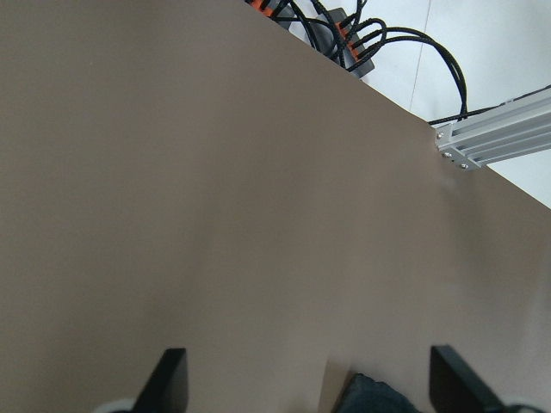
nearer to lens (the spot at x=256, y=241 / the spot at x=401, y=29) - The spot at x=256, y=241.
depth at the spot at x=532, y=314 - 21.2 inches.
nearer item, the spot at x=312, y=128 vs the spot at x=153, y=224 - The spot at x=153, y=224.
sensor-to-spot at x=287, y=155 distance - 15.2 inches.
depth to the spot at x=210, y=181 - 13.4 inches.
3D dist the spot at x=287, y=155 to the spot at x=401, y=29 - 9.6 inches.
